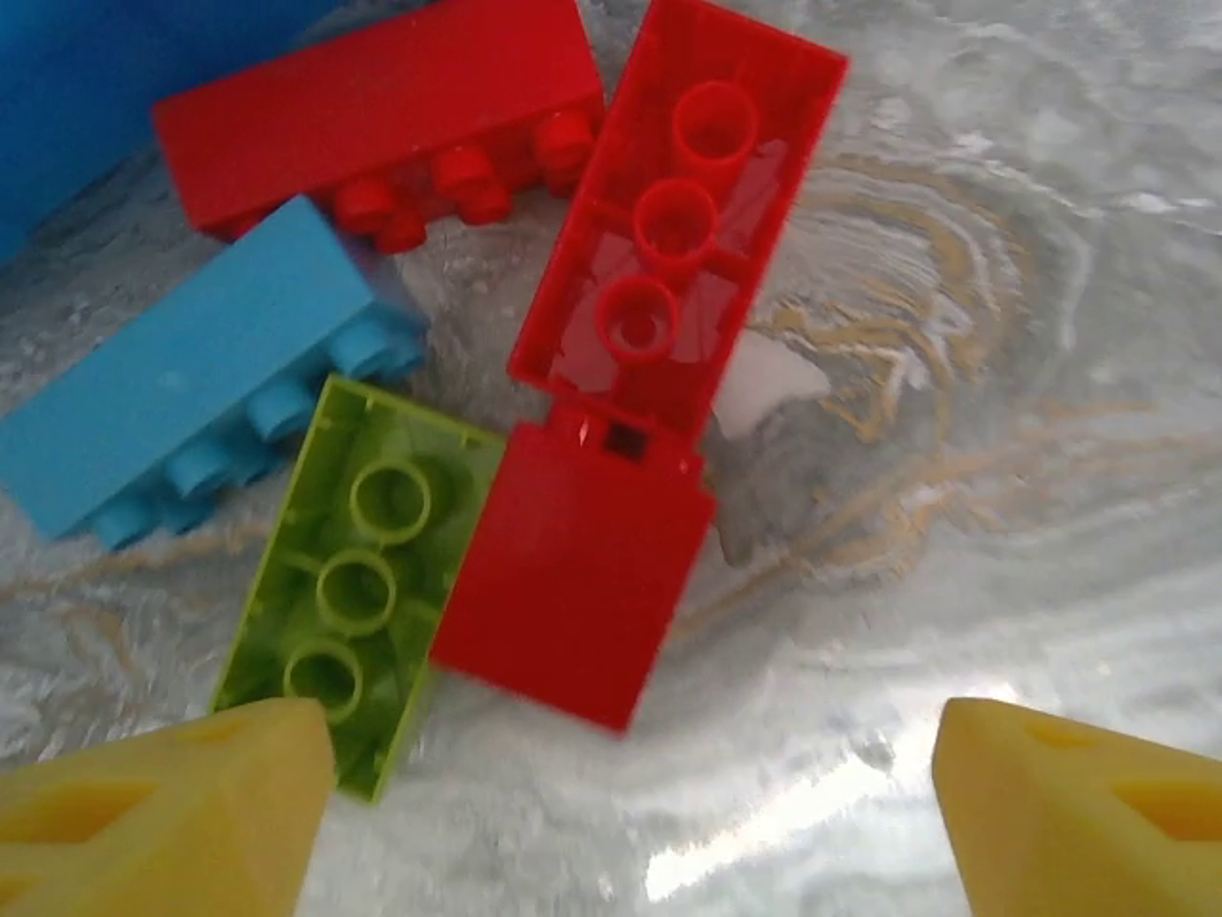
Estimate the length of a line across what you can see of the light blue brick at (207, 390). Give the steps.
Real size: about 3.1 cm
Endpoints: (149, 311), (266, 469)
Size in the image = sqrt((266 - 149)^2 + (469 - 311)^2) = 197 px
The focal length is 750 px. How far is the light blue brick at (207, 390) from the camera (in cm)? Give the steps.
Depth = focal length * real size / size in the image = 750 * 3.1 / 197 = 11.8 cm
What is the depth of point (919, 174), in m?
0.135
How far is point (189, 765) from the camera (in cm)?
7.2
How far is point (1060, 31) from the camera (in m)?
0.133
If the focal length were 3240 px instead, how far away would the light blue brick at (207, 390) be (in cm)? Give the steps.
Depth = focal length * real size / size in the image = 3240 * 3.1 / 197 = 51.0 cm
